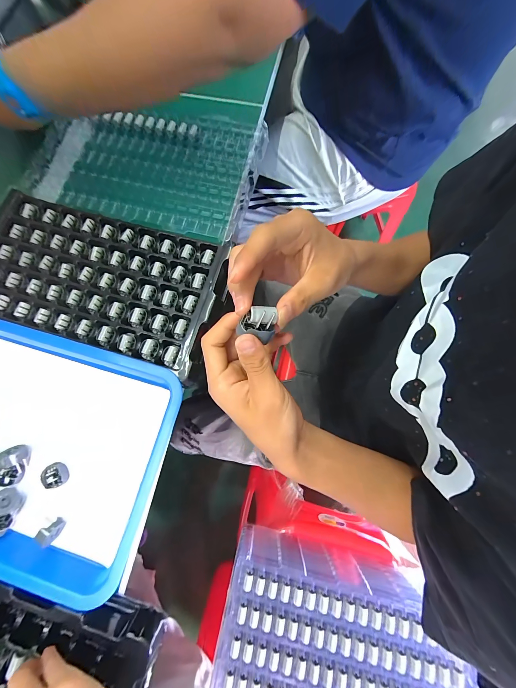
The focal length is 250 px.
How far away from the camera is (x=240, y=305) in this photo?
182 millimetres

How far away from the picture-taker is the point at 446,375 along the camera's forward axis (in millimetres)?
212

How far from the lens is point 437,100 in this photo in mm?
468

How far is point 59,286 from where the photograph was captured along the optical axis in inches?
14.53

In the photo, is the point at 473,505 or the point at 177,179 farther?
the point at 177,179

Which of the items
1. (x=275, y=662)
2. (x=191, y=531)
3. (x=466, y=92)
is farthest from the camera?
(x=191, y=531)

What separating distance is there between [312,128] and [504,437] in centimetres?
67.7

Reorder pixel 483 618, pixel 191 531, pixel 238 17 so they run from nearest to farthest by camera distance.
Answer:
1. pixel 483 618
2. pixel 238 17
3. pixel 191 531

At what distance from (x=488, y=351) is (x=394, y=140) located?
545 millimetres

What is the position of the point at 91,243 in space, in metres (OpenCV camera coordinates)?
(-0.249, -0.151, 0.382)

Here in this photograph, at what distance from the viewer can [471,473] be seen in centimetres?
19.5

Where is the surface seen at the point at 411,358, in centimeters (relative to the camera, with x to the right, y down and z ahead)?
(15.5, 1.5, 25.7)

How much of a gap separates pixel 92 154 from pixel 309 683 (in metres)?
0.898

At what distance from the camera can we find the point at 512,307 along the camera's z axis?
6.60 inches

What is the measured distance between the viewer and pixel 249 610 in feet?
1.294

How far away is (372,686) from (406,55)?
952mm

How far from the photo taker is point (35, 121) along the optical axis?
0.365 m

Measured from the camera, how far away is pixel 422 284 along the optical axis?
29.3 cm

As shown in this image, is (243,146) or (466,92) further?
(466,92)

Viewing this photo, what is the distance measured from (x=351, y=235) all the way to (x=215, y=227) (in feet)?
2.894

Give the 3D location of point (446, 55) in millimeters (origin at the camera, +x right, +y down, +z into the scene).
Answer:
(312, -477, 421)

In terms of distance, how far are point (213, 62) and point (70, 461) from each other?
61.1 centimetres

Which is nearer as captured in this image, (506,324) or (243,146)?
(506,324)
